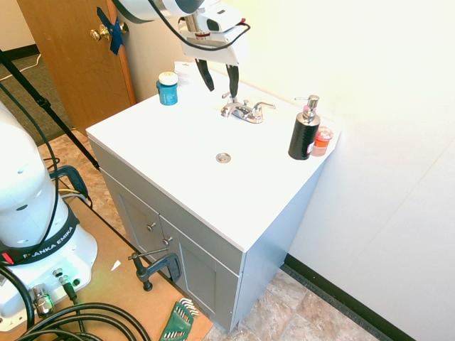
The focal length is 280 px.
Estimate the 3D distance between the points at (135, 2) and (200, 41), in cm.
18.1
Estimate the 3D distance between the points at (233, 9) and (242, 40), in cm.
6.3
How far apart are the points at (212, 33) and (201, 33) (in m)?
0.038
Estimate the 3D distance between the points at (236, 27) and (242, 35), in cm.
2.1
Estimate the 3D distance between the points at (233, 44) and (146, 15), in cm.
18.3
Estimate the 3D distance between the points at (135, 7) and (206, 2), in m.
0.145
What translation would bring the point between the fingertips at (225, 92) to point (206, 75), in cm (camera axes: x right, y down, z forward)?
-4.9, -4.3, -1.0
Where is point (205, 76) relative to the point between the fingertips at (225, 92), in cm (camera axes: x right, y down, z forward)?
-5.3, -4.3, -0.3
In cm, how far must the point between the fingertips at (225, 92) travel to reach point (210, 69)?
7.0
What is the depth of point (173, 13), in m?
0.541
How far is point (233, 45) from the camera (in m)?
0.601
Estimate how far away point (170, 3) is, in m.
0.511
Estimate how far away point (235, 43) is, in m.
0.600
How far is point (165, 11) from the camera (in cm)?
53.3
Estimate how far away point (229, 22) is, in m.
0.583
